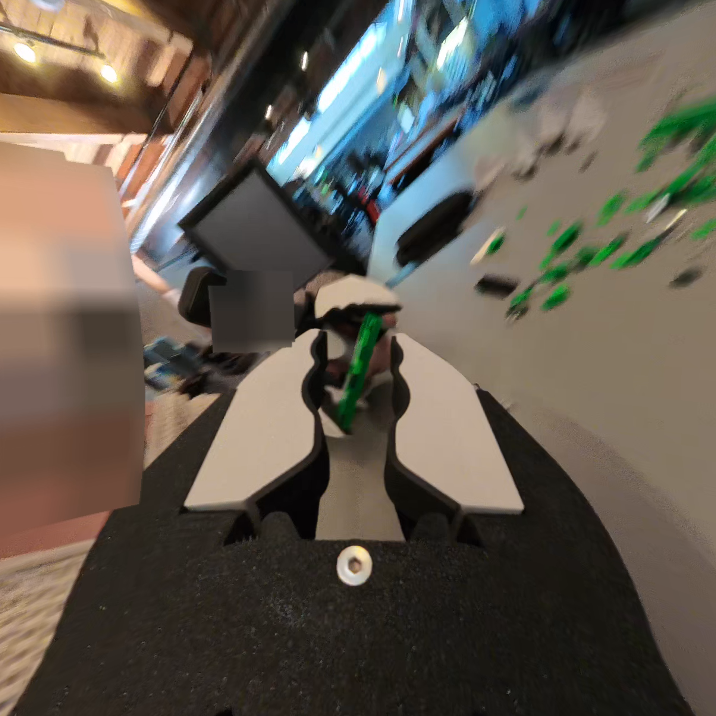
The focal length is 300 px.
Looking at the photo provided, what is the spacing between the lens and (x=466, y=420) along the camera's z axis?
0.270ft

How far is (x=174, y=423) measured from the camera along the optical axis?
0.343 meters

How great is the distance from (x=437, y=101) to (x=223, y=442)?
19.504 ft

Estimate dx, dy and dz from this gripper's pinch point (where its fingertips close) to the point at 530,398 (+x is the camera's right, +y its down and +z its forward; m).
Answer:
(0.113, 0.036, 0.054)

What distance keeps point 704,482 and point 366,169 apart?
488.9 centimetres

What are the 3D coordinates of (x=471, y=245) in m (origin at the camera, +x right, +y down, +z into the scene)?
(0.159, -0.158, 0.422)

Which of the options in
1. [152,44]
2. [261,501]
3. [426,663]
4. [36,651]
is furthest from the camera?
[152,44]

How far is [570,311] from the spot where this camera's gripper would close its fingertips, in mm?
177

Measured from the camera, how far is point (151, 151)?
4335mm

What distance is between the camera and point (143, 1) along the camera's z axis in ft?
9.268

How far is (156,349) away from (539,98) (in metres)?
3.567

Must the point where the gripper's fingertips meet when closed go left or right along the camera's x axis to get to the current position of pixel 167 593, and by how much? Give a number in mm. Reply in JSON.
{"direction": "left", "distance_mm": 29}

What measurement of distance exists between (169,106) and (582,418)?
18.892 feet

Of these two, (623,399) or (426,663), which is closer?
(426,663)

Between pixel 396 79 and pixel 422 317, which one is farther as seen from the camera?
pixel 396 79

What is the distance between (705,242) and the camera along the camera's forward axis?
18.5 cm

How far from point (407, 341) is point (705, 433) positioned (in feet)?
0.441

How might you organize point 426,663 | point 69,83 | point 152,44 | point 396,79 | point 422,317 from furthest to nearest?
point 396,79, point 152,44, point 69,83, point 422,317, point 426,663

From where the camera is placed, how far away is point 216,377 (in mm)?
3540

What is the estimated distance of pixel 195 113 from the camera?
13.167 feet

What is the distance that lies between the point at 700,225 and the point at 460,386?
0.234 m

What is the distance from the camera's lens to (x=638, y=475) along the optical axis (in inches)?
5.27

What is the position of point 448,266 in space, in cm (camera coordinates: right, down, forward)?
(12.9, -13.0, 42.6)

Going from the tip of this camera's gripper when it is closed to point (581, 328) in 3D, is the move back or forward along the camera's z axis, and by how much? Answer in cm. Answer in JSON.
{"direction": "forward", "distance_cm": 6.2}

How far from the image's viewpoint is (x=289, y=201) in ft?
2.341

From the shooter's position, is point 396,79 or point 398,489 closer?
point 398,489

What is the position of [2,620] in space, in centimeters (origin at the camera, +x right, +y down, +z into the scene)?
(-22.0, 16.3, 18.6)
